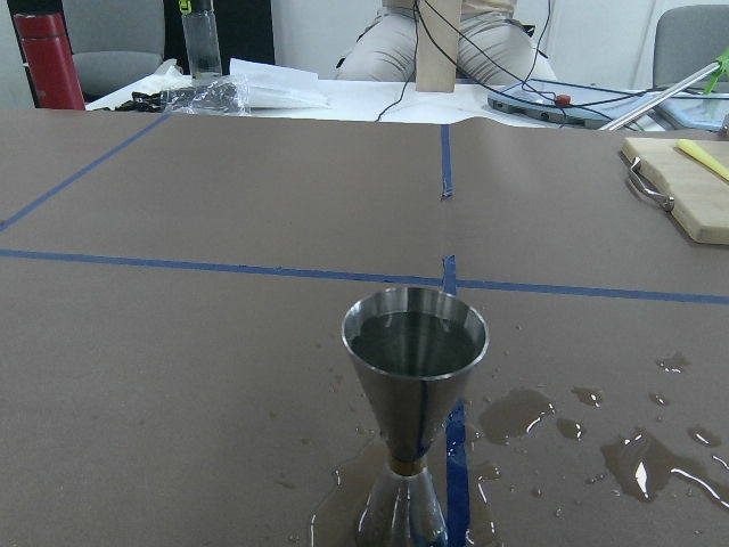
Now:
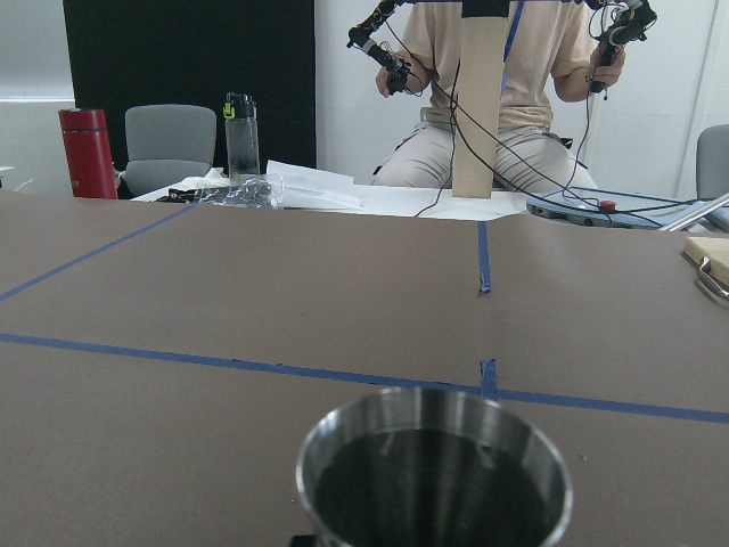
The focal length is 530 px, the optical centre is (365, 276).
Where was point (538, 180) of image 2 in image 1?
[498, 72]
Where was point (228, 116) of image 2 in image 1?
[184, 10]
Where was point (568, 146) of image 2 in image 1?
[531, 33]
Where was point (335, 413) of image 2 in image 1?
[358, 303]
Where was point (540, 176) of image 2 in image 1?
[500, 68]
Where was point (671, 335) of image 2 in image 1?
[598, 229]
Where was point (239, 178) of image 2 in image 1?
[201, 77]
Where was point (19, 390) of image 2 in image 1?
[65, 299]
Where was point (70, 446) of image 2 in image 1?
[124, 340]
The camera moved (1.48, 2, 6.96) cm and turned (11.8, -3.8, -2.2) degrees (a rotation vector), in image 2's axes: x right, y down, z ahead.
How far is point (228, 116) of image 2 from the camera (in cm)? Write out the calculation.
Same point in image 1: (184, 10)
Lens distortion: small
Corrected for the turn = (184, 10) rotated by (-11.8, 3.8, 2.2) degrees = (242, 134)
Shift in y = 134 − 116 = 18 px
Pixels from centre = 134 − 276 = -142 px
Depth = (focal length × move down − pixels from centre × move ahead) ÷ shift = (530 × 2 − (-142) × 6.96) ÷ 18 = (1060 − (-988.32)) ÷ 18 = 2048.32 ÷ 18 = 113.8 cm
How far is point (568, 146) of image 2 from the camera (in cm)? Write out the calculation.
Same point in image 1: (531, 33)
Lens distortion: small
Corrected for the turn = (531, 33) rotated by (-11.8, 3.8, 2.2) degrees = (565, 158)
Shift in y = 158 − 146 = 12 px
Pixels from centre = 158 − 276 = -118 px
Depth = (focal length × move down − pixels from centre × move ahead) ÷ shift = (530 × 2 − (-118) × 6.96) ÷ 12 = (1060 − (-821.28)) ÷ 12 = 1881.28 ÷ 12 = 156.8 cm
